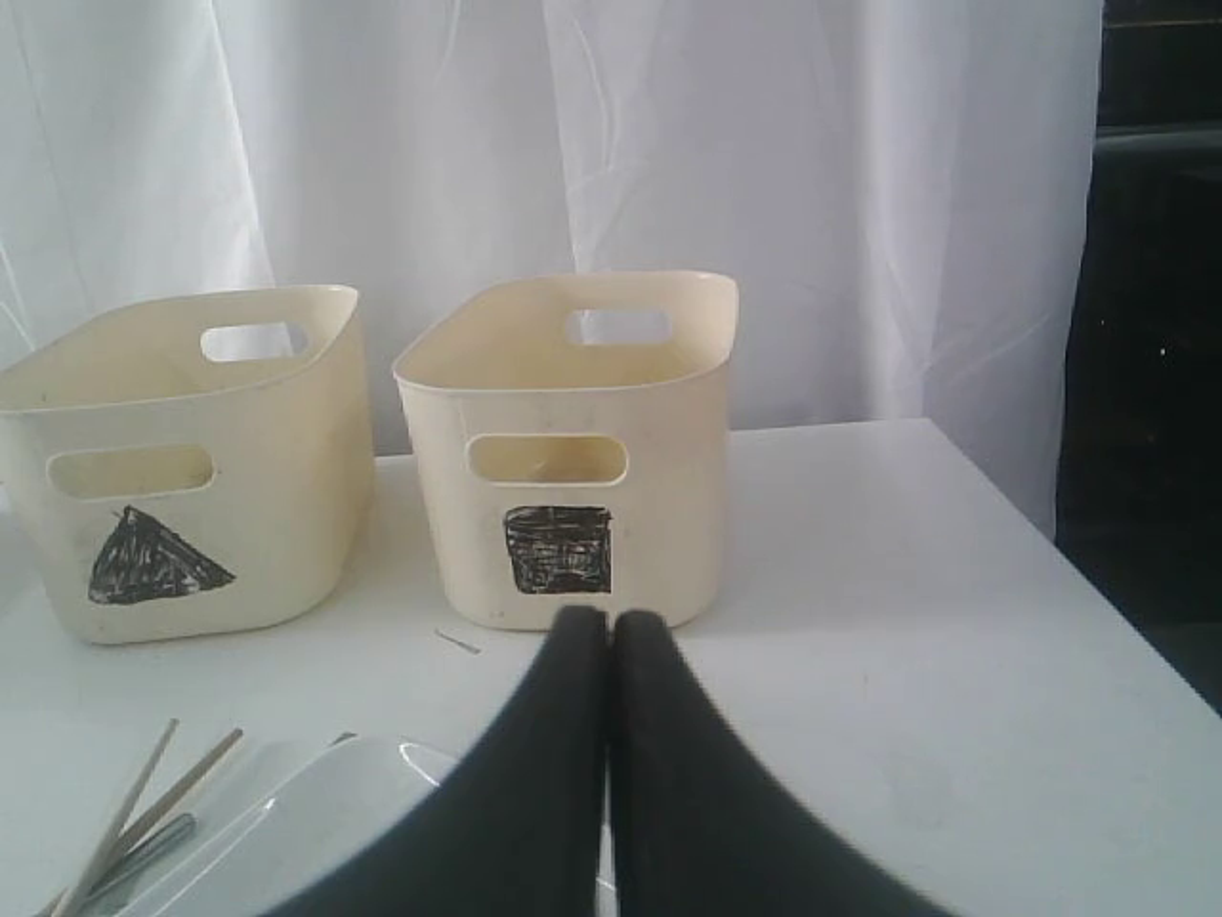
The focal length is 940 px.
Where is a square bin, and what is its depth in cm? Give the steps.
Location: (575, 430)
Opposite edges: (415, 450), (726, 450)
Size in the image = 726 - 415 = 311 px
Actual size ≈ 16.5 cm
Depth = focal length * actual size / size in the image = 940 * 16.5 / 311 = 49.9 cm
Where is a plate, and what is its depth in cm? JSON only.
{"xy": [327, 824], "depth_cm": 40.5}
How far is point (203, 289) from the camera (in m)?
0.750
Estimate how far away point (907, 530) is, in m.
0.603
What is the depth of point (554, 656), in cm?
10.0
